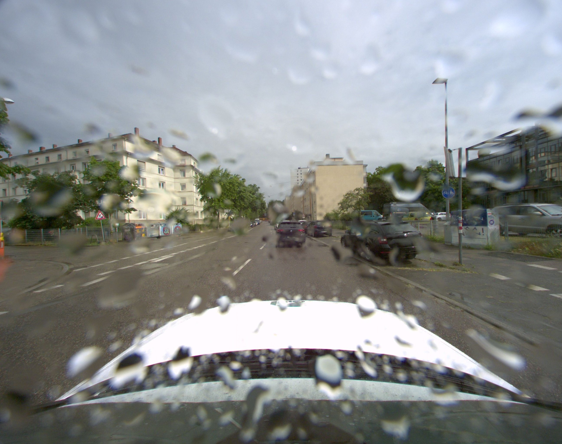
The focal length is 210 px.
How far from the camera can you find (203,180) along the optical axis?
35521mm

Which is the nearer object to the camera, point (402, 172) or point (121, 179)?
point (121, 179)

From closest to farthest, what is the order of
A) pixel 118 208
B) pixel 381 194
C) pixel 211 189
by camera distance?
pixel 118 208 < pixel 211 189 < pixel 381 194

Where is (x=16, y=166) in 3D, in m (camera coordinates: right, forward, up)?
(-13.30, 10.43, 2.67)

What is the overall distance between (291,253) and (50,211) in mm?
25087

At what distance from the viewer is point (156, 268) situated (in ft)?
23.7

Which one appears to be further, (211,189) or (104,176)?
(211,189)

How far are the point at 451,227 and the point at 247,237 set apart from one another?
49.1 feet

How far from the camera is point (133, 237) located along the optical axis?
62.7ft

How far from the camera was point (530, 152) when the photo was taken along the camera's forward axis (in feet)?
127

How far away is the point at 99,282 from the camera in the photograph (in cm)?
565

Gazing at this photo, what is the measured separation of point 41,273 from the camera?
712 centimetres

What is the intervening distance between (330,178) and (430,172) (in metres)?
25.6

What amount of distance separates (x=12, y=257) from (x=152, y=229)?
1075 centimetres

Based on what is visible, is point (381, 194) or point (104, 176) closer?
point (104, 176)

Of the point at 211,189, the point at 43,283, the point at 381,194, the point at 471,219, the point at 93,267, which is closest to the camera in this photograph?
the point at 43,283

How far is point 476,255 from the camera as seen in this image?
7445mm

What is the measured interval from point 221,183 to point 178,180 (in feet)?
59.3

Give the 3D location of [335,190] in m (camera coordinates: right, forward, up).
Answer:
(12.94, 53.88, 7.54)

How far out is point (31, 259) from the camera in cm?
1105

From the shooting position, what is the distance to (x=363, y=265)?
7.08m

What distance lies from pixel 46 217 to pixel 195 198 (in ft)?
88.4

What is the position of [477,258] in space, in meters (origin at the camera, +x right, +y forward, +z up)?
(6.27, 6.83, -1.23)
